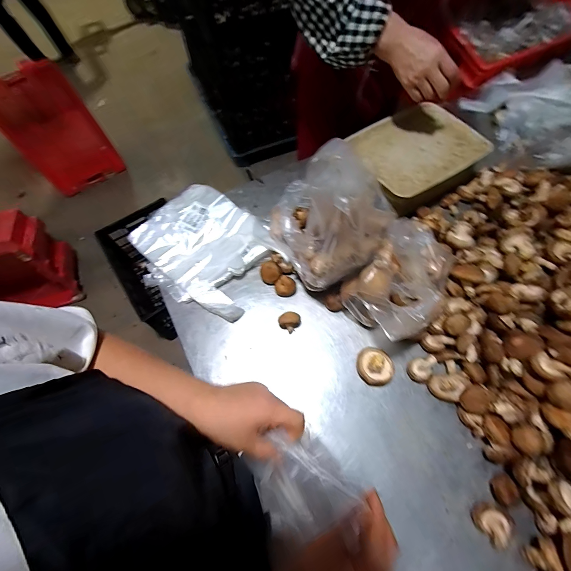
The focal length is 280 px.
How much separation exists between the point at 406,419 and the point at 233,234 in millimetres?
496

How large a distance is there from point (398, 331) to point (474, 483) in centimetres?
28.1

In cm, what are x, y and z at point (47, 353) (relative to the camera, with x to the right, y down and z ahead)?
(-20.8, 5.9, 24.0)

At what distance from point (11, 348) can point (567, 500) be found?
2.149 ft

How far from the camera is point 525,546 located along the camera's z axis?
15.67 inches

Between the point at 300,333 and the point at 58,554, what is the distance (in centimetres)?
43.2

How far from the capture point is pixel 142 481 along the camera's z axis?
7.61 inches

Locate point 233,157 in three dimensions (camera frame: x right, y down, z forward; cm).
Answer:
(-33.7, -82.1, 176.7)

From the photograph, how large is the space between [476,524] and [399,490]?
114 mm

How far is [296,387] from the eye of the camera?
51.4 centimetres

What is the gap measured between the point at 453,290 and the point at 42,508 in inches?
23.36

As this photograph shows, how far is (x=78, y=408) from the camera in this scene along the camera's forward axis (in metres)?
0.203

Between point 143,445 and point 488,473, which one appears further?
point 488,473

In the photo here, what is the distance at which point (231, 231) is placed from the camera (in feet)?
2.028

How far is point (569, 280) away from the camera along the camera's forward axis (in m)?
0.472

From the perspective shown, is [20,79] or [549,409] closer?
[549,409]

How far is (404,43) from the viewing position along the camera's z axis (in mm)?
537

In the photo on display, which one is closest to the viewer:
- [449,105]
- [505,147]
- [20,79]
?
[505,147]

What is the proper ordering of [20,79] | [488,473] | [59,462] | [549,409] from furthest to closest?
[20,79], [488,473], [549,409], [59,462]

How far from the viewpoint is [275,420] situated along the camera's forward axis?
29.0cm

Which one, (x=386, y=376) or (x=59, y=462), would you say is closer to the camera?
(x=59, y=462)

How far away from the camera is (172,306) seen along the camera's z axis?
22.30 inches

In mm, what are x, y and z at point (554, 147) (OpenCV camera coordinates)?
(636, -327, 651)
